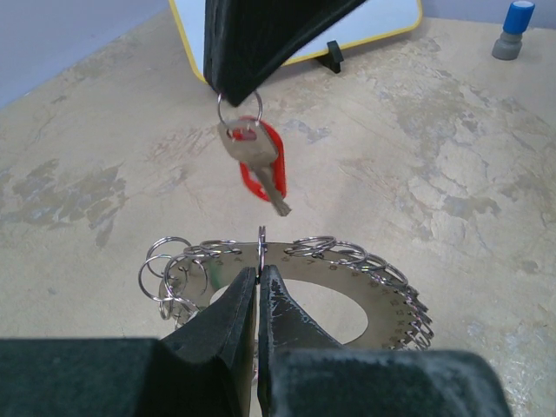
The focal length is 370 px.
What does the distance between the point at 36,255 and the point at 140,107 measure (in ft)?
0.798

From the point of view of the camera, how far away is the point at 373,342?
0.589ft

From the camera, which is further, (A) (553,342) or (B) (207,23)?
(A) (553,342)

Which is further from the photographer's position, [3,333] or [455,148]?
[455,148]

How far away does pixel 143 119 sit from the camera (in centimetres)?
48.1

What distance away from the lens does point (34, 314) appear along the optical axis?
0.301 metres

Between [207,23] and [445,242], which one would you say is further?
[445,242]

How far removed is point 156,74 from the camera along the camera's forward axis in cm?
56.0

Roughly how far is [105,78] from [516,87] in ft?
1.859

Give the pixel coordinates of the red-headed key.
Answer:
[258,161]

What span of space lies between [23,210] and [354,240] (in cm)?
33.8

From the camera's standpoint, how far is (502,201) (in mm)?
333

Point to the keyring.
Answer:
(314, 264)

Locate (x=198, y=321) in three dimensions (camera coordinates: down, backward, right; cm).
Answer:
(2.7, -8.9, -1.9)

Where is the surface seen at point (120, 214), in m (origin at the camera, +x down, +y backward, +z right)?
(0.006, -0.369, -0.156)

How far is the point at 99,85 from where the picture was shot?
0.555m

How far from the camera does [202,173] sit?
398mm

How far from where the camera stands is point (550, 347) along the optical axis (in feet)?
0.803

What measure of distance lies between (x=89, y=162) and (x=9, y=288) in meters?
0.164
